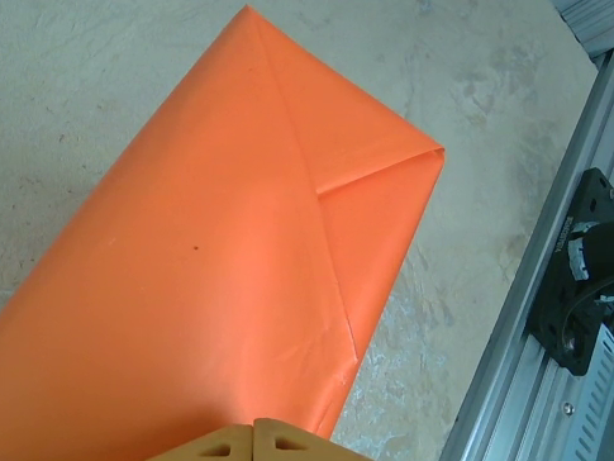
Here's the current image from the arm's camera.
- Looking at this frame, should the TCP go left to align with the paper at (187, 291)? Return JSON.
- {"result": true}
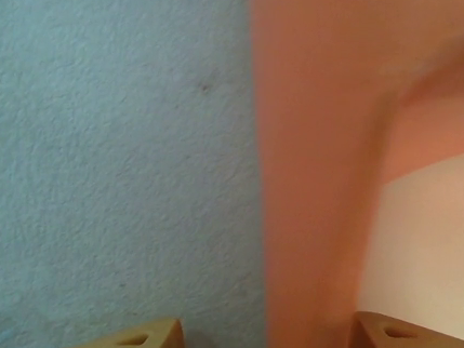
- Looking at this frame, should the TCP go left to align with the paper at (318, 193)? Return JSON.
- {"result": false}
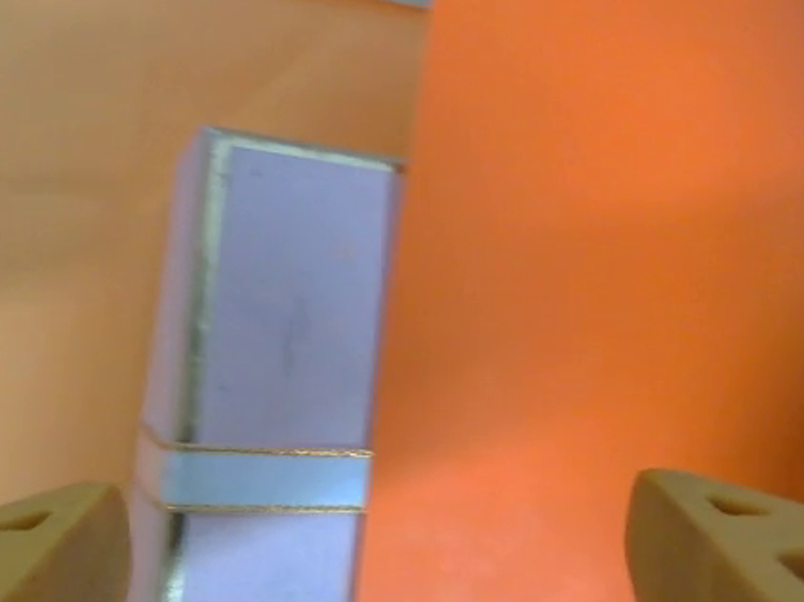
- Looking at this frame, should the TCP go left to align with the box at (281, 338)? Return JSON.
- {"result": true}
